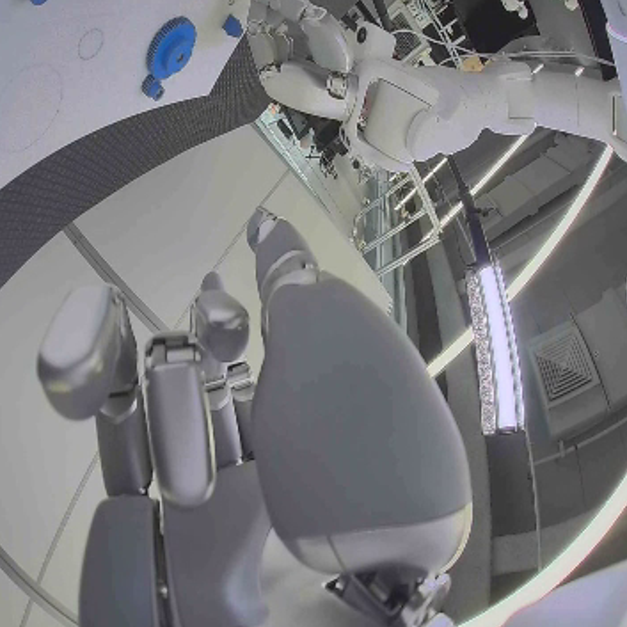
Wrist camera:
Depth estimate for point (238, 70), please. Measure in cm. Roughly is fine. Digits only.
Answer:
33
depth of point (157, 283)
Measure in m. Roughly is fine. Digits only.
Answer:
0.84
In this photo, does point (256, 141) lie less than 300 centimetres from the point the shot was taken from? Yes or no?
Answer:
yes
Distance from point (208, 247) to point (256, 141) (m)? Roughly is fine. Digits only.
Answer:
0.57
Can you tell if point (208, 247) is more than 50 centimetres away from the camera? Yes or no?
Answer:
yes
